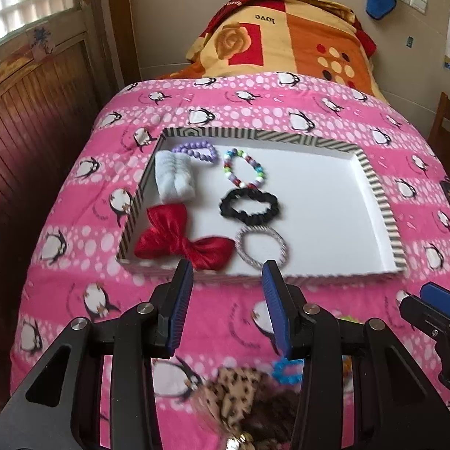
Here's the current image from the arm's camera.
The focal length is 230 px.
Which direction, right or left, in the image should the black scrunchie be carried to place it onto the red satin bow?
Left.
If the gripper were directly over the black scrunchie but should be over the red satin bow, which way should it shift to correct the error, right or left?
Left.
